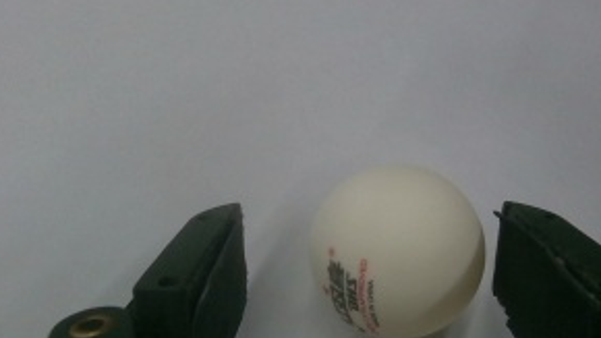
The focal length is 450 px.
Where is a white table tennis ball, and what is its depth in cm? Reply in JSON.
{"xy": [396, 239], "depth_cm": 8.8}
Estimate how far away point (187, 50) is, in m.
0.173
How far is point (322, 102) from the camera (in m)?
0.163
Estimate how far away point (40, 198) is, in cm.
12.7
